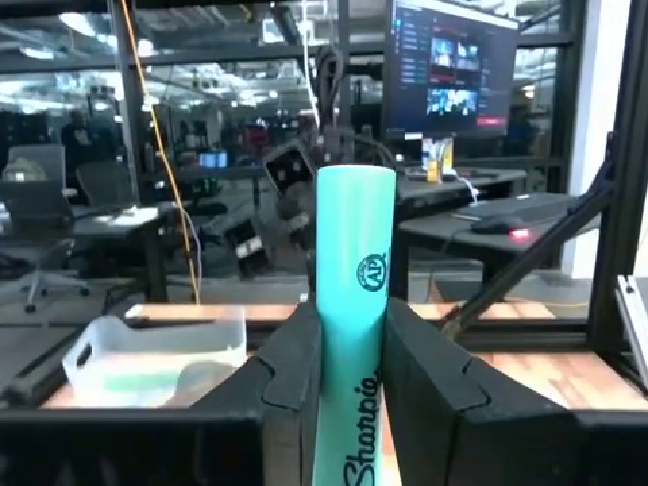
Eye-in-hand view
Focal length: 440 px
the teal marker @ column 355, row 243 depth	0.10 meters
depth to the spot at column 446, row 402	0.07 meters
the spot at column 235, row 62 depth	3.52 meters
